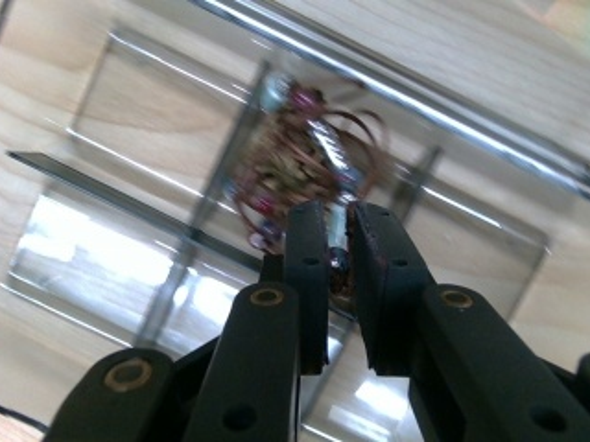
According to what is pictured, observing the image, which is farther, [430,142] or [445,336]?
[430,142]

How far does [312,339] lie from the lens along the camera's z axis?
0.265ft

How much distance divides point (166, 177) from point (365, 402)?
0.114 m

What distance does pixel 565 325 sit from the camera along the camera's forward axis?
0.490ft

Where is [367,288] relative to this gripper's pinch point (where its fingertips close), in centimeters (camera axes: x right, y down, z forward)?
(0.4, 0.8, -2.5)

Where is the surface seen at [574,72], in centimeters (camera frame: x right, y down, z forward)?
(10.2, -5.4, 14.2)

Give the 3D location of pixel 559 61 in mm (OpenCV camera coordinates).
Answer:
(96, -58, 142)

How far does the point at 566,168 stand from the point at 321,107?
0.313 feet

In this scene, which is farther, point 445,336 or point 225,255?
point 225,255

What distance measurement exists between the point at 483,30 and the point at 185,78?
108 mm

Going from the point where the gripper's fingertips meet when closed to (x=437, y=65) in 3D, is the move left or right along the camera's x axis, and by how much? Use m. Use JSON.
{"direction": "right", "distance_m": 0.040}

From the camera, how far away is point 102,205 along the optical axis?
0.492 feet

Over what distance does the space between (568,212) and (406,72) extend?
7.9cm

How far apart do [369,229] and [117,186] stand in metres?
0.101

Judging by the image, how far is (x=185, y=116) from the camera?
0.145 meters

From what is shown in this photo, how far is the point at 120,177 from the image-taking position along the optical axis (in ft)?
0.486

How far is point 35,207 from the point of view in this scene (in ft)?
0.496

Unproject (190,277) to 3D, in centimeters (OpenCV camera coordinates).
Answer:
(-3.9, 2.1, 15.2)

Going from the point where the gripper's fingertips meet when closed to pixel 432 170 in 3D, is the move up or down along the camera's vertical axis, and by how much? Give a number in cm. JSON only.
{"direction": "up", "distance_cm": 2.5}

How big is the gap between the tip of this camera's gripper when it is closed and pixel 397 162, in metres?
0.050

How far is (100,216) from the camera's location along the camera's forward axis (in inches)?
5.92

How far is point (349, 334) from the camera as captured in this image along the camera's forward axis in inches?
6.00

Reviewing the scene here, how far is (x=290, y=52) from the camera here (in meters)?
0.142

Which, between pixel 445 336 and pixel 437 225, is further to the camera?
pixel 437 225
